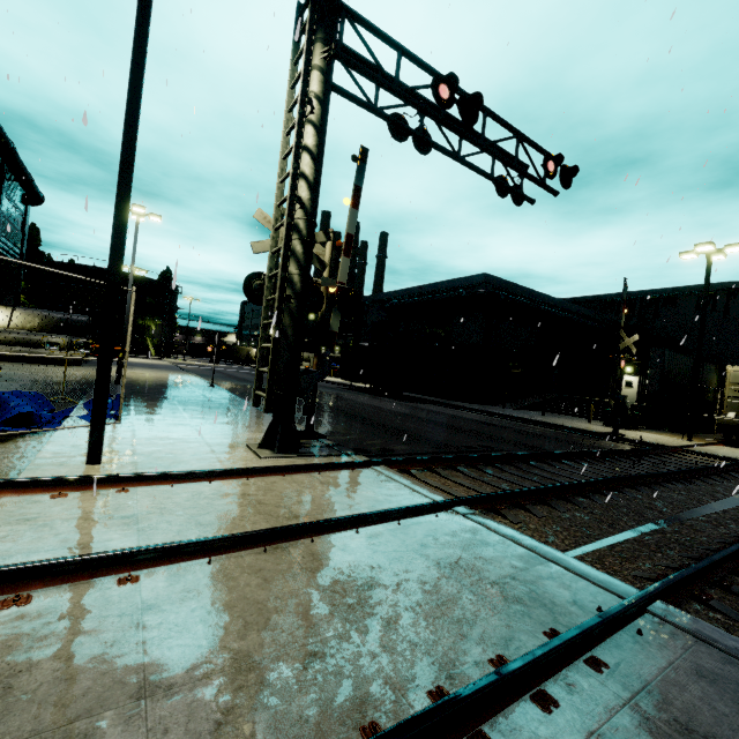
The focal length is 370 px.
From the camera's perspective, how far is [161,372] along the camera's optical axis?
1017 inches

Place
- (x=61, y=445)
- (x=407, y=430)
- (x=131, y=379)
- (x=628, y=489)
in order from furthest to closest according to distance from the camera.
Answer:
(x=131, y=379)
(x=407, y=430)
(x=628, y=489)
(x=61, y=445)

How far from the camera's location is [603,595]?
3.44 metres

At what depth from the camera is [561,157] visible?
10.2 meters

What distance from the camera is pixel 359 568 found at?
343 centimetres

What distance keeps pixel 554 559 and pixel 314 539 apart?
260cm

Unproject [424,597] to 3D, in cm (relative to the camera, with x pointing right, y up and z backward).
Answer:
(46, -191, -310)

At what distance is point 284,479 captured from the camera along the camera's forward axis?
5.73 m

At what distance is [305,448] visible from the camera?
26.1 feet

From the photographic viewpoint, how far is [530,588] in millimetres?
3422

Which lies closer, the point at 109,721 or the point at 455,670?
the point at 109,721

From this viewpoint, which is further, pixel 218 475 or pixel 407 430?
pixel 407 430

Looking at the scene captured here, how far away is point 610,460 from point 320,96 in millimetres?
12403

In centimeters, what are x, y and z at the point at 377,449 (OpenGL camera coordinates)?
(20, -214, -987)

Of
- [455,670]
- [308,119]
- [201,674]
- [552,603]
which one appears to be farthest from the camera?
[308,119]

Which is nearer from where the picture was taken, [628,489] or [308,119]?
[308,119]

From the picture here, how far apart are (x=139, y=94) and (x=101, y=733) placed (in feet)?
23.6

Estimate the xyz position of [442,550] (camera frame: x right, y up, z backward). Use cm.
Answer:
(79, -195, -398)

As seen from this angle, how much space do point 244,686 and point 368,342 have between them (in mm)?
42791

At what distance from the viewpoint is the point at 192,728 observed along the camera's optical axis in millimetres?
1816

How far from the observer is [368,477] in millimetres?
6348

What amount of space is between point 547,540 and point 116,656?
4.95 meters

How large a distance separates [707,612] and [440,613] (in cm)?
276
